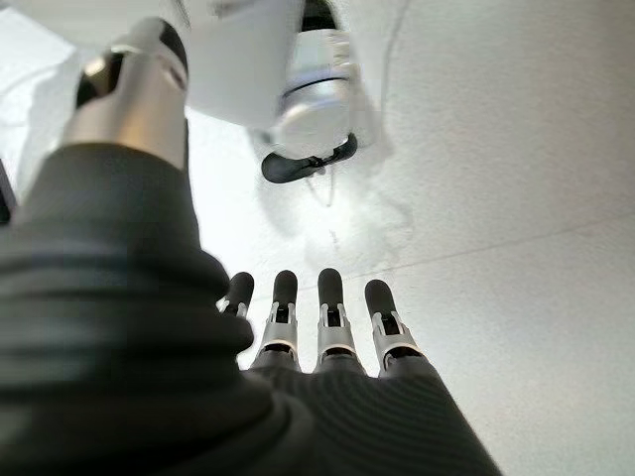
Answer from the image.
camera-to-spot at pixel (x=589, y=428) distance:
64.3cm.
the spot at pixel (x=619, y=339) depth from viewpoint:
63.9cm.
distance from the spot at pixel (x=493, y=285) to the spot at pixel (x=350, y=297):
28.4cm.
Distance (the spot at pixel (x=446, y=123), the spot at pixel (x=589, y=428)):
67.6cm.
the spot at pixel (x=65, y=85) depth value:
62.2cm.
